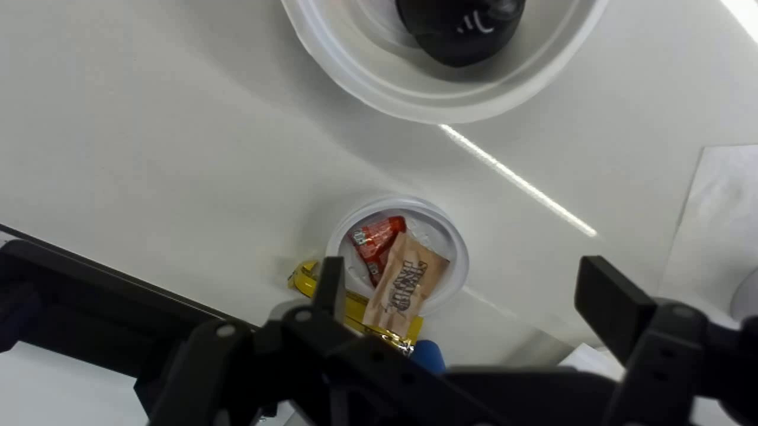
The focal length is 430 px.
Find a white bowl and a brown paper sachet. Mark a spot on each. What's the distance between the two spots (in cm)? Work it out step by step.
White bowl: at (356, 40), depth ≈ 21.4 cm
Brown paper sachet: at (414, 268), depth ≈ 27.9 cm
Offset in the image plane ≈ 12.5 cm
Depth offset = 27.9 - 21.4 = 6.5 cm
Straight-line distance = √(offset in the image plane² + depth offset²) = √(12.5² + 6.5²) = 14.1 cm
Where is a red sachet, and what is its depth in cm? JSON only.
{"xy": [372, 238], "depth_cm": 26.9}
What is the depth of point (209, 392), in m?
0.087
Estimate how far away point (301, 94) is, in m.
0.245
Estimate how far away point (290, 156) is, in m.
0.259
